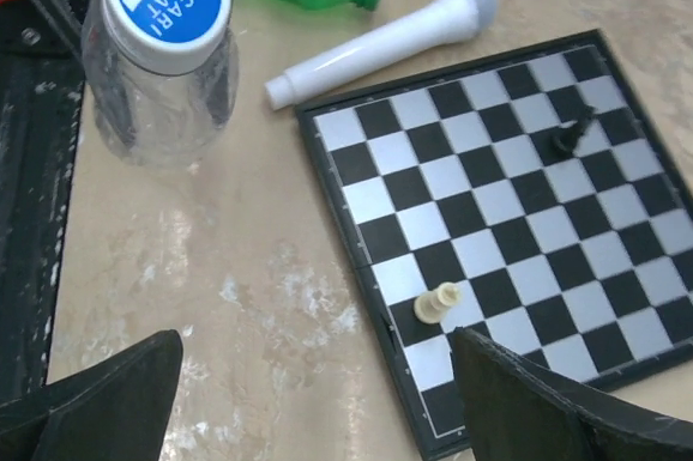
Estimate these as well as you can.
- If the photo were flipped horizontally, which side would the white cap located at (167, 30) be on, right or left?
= right
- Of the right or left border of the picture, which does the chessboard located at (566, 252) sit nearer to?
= right
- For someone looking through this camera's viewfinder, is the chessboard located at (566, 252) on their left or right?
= right
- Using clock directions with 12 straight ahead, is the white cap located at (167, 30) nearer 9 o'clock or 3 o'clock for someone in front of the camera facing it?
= 3 o'clock
